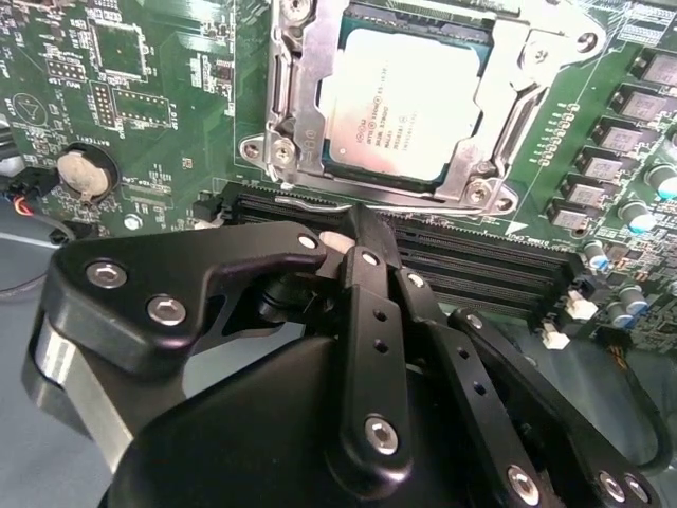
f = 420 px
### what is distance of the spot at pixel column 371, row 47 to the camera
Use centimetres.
11.9

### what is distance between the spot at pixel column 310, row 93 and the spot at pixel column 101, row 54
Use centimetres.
7.3

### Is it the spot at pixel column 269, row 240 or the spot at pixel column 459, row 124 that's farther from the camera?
spot at pixel column 459, row 124

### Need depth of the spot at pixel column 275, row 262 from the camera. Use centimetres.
10.2

